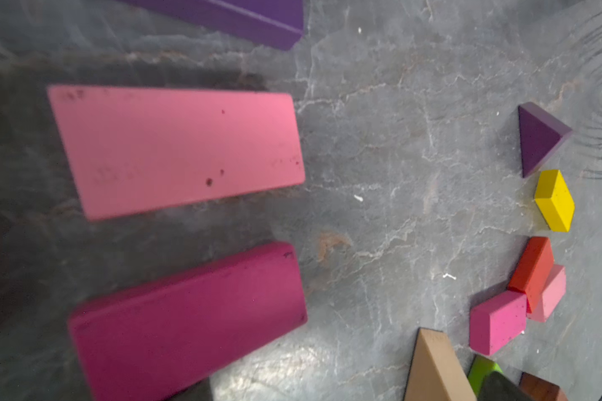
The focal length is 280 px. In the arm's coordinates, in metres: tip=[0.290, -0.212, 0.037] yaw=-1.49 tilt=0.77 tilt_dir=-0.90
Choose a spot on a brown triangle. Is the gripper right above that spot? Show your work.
Brown triangle: at (543, 392)
Spot straight below the gripper: (297, 348)
Gap right in the image ≈ 0.233 m
Gap up in the image ≈ -0.100 m
Image right, in the arm's axes = (cos(yaw), sin(yaw)) = (cos(-1.49), sin(-1.49)) = (0.081, -0.997)
Image up, in the arm's axes = (-sin(yaw), cos(yaw)) = (0.997, 0.081)
Move = gap right × image right + gap up × image up = 0.233 × (0.081, -0.997) + (-0.100) × (0.997, 0.081) = (-0.081, -0.240) m
Goal = tip + move = (0.290, -0.212) + (-0.081, -0.240) = (0.209, -0.452) m
Distance to move = √((-0.081)² + (-0.240)²) = 0.253 m
Lined up (within 0.02 m)? 0.253 ≥ 0.02, so no
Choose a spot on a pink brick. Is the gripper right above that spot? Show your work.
Pink brick: at (179, 150)
Spot straight below the gripper: (297, 348)
Gap right in the image ≈ -0.044 m
Gap up in the image ≈ 0.070 m
Image right, in the arm's axes = (cos(yaw), sin(yaw)) = (cos(-1.49), sin(-1.49)) = (0.081, -0.997)
Image up, in the arm's axes = (-sin(yaw), cos(yaw)) = (0.997, 0.081)
Move = gap right × image right + gap up × image up = -0.044 × (0.081, -0.997) + 0.070 × (0.997, 0.081) = (0.066, 0.050) m
Goal = tip + move = (0.290, -0.212) + (0.066, 0.050) = (0.356, -0.162) m
Distance to move = √(0.066² + 0.050²) = 0.083 m
Lined up (within 0.02 m)? 0.083 ≥ 0.02, so no
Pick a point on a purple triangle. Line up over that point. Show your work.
Purple triangle: at (539, 137)
Spot straight below the gripper: (297, 348)
Gap right in the image ≈ 0.212 m
Gap up in the image ≈ 0.107 m
Image right, in the arm's axes = (cos(yaw), sin(yaw)) = (cos(-1.49), sin(-1.49)) = (0.081, -0.997)
Image up, in the arm's axes = (-sin(yaw), cos(yaw)) = (0.997, 0.081)
Move = gap right × image right + gap up × image up = 0.212 × (0.081, -0.997) + 0.107 × (0.997, 0.081) = (0.124, -0.203) m
Goal = tip + move = (0.290, -0.212) + (0.124, -0.203) = (0.414, -0.415) m
Distance to move = √(0.124² + (-0.203)²) = 0.238 m
Lined up to begin with (within 0.02 m)? 0.238 ≥ 0.02, so no
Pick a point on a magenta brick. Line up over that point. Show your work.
Magenta brick: at (190, 327)
Spot straight below the gripper: (297, 348)
Gap right in the image ≈ -0.042 m
Gap up in the image ≈ 0.023 m
Image right, in the arm's axes = (cos(yaw), sin(yaw)) = (cos(-1.49), sin(-1.49)) = (0.081, -0.997)
Image up, in the arm's axes = (-sin(yaw), cos(yaw)) = (0.997, 0.081)
Move = gap right × image right + gap up × image up = -0.042 × (0.081, -0.997) + 0.023 × (0.997, 0.081) = (0.020, 0.044) m
Goal = tip + move = (0.290, -0.212) + (0.020, 0.044) = (0.310, -0.168) m
Distance to move = √(0.020² + 0.044²) = 0.048 m
Lined up to begin with (within 0.02 m)? 0.048 ≥ 0.02, so no
